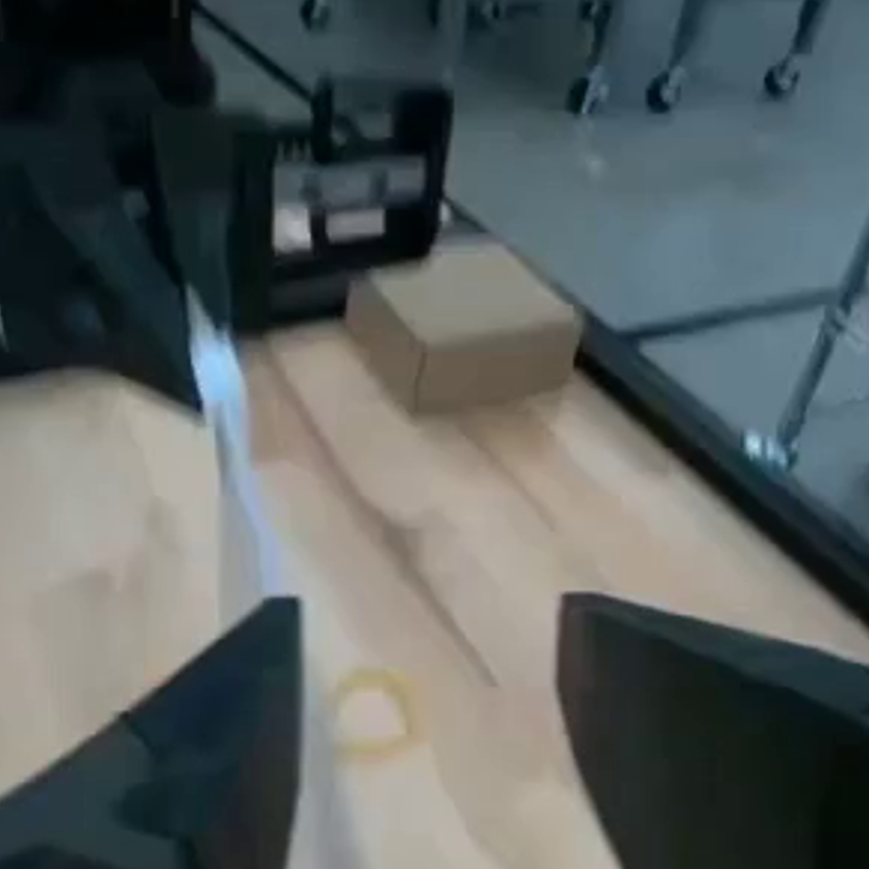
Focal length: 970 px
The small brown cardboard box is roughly 13.2 cm across.
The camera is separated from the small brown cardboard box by 54.6 cm.
